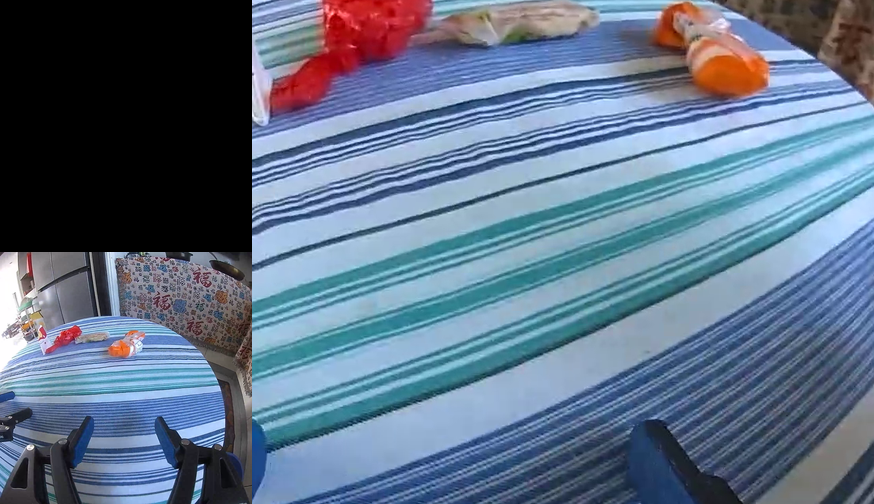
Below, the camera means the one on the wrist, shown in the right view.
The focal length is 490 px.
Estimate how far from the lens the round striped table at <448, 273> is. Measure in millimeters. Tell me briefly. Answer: Its depth is about 131 mm.
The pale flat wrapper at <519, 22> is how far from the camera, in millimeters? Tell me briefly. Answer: I'd estimate 224 mm.
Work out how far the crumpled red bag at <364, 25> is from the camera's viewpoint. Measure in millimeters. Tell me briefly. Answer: I'd say 193 mm.
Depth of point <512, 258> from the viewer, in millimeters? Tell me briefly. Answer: Maybe 139 mm.
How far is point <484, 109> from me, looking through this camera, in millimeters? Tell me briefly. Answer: Looks like 188 mm.
